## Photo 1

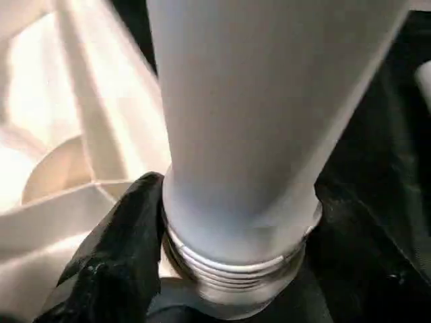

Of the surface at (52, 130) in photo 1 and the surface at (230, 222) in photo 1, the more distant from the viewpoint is the surface at (52, 130) in photo 1.
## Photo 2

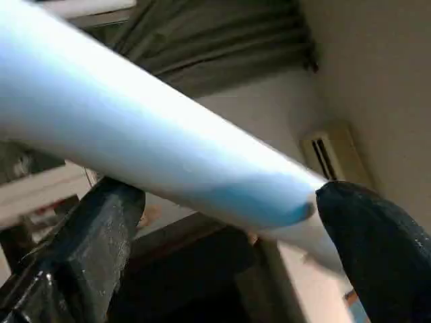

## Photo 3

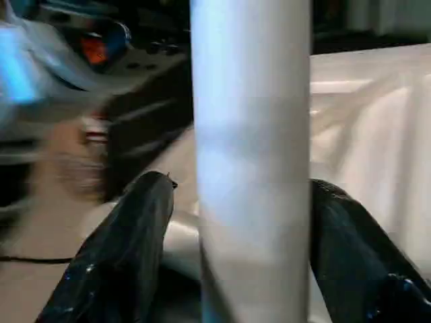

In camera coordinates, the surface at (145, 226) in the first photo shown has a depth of 7 cm.
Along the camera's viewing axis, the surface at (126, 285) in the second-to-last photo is 115 cm out.
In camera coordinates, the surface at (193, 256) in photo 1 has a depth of 8 cm.
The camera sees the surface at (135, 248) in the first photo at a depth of 6 cm.
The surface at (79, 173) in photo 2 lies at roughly 115 cm from the camera.
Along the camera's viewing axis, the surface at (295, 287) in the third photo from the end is 14 cm out.
